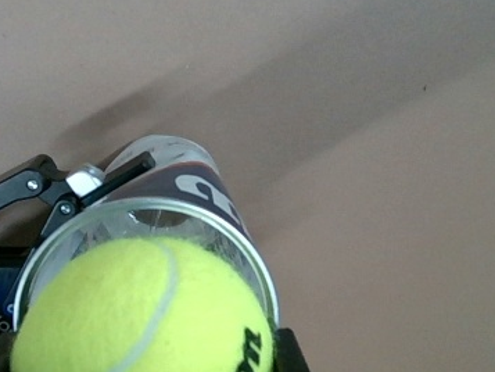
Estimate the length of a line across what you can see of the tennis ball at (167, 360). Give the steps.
Real size ≈ 6.3 cm
Edges: (11, 360), (272, 360)
Size in the image = 272 - 11 = 261 px
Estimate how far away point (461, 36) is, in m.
0.34
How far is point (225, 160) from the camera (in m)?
0.36
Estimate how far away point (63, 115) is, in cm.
34.2
